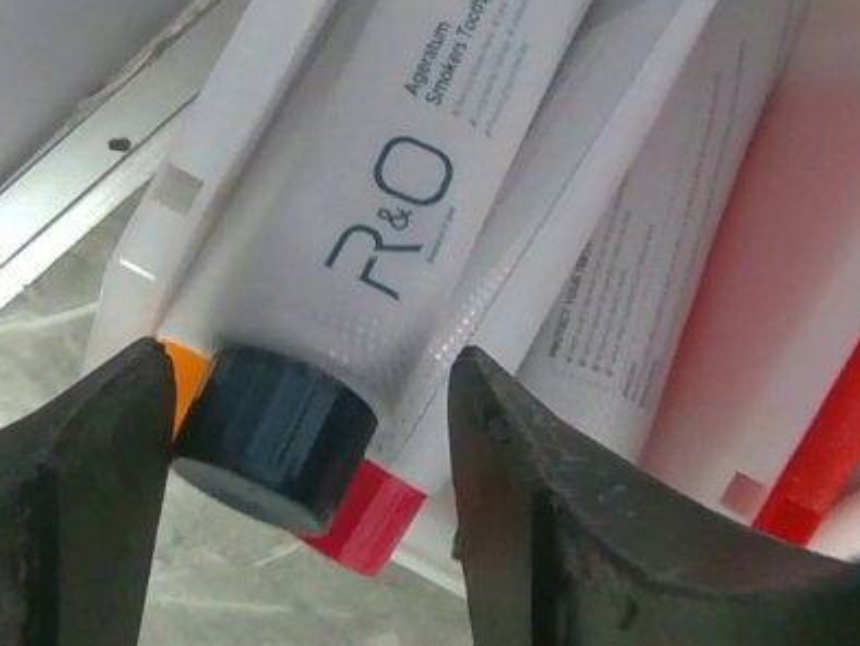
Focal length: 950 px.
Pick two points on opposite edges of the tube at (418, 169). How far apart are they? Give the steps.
Physical span: about 3.3 cm
Edges: (319, 120), (489, 205)
Apparent span = sqrt((489 - 319)^2 + (205 - 120)^2) = 190 px
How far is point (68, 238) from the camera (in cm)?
23.5
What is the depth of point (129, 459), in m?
0.116
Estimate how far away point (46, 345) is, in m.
0.237
